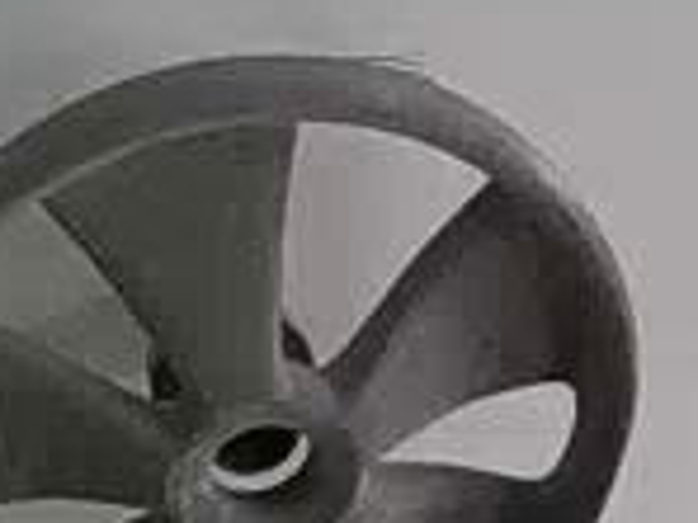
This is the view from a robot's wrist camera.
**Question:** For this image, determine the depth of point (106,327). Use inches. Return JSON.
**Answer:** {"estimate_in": 18.2}

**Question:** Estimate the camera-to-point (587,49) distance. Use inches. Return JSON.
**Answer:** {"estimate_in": 18.9}

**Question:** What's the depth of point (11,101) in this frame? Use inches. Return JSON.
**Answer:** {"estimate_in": 16.3}

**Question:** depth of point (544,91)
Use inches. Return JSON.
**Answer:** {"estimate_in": 19.0}

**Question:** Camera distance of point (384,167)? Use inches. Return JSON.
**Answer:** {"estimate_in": 18.6}

